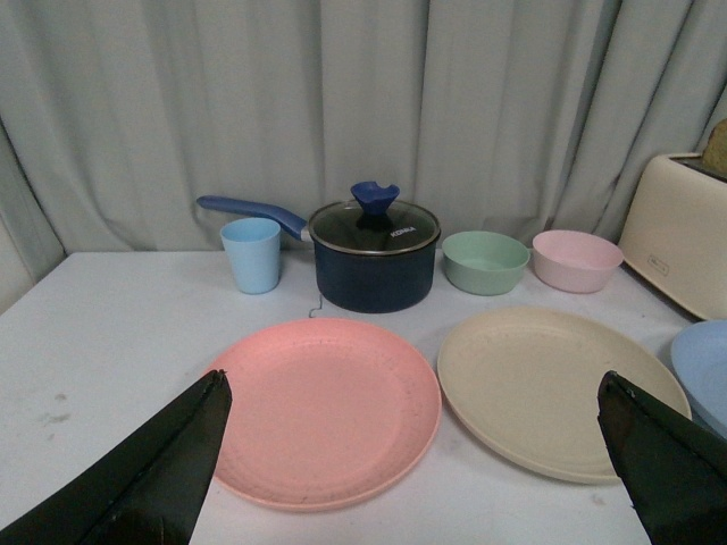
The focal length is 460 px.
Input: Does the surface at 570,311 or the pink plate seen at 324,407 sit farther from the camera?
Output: surface at 570,311
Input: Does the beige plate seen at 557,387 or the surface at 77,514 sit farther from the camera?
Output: beige plate seen at 557,387
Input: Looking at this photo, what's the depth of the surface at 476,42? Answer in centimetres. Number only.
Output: 53.4
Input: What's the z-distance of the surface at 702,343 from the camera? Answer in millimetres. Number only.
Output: 506
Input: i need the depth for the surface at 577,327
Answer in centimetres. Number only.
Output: 51.6
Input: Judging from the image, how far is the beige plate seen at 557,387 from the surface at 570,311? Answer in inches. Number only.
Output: 6.4
